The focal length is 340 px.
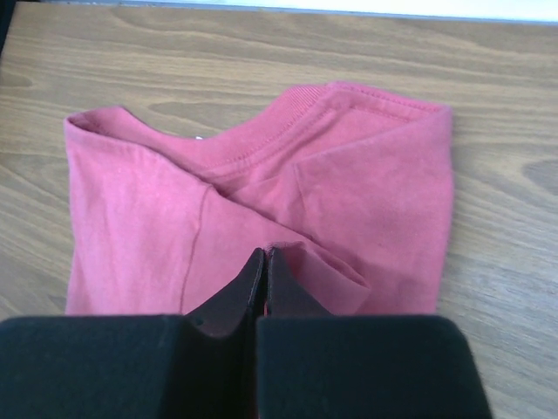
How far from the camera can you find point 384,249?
154mm

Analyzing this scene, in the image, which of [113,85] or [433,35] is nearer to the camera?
[433,35]

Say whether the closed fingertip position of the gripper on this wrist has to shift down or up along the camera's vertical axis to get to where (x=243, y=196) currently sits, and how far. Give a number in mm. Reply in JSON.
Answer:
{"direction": "up", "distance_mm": 27}

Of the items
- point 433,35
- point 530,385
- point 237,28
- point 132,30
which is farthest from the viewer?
point 132,30

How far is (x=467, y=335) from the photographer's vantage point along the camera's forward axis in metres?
0.150

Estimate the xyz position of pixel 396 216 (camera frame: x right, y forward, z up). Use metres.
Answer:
(0.051, 0.152, -0.002)

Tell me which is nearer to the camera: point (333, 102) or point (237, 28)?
point (333, 102)

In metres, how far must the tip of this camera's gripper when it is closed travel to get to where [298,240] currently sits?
0.020

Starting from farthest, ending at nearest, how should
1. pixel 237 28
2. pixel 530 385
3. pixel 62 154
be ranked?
pixel 62 154 > pixel 237 28 > pixel 530 385

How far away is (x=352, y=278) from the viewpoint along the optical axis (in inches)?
6.13

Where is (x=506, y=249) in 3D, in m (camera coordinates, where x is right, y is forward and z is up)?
(0.097, 0.146, -0.016)

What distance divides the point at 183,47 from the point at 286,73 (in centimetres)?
8.3

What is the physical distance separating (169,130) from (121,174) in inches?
1.66

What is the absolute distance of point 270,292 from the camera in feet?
0.313

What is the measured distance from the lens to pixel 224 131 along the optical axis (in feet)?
0.689

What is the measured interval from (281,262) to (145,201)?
11.6 cm

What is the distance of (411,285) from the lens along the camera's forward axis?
0.489ft

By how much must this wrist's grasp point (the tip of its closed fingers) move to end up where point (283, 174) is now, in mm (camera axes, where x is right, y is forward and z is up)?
(7, 26, 39)

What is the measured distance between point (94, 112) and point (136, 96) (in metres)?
0.031

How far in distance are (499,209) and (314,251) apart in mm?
83

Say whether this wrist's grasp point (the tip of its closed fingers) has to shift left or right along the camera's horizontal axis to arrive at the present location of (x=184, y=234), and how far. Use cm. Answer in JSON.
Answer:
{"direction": "left", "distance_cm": 4.7}

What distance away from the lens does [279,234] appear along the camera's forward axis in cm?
16.4

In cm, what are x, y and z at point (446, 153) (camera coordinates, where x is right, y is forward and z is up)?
(7.1, 14.6, 2.5)

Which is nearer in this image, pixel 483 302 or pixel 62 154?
pixel 483 302

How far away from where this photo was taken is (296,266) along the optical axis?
0.511ft

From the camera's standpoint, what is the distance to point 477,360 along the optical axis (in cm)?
14.8

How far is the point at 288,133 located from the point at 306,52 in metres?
0.051
